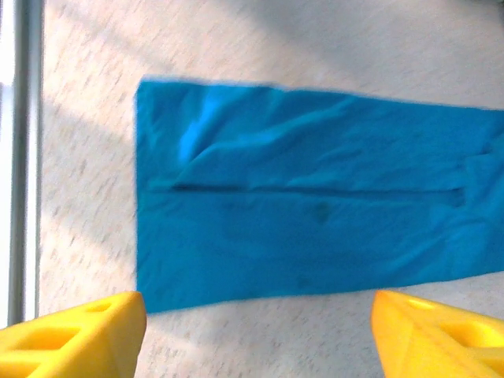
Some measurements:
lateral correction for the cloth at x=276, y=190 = right
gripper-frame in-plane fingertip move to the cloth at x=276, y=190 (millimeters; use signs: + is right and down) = [20, 64]
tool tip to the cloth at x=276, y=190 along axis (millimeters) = 211
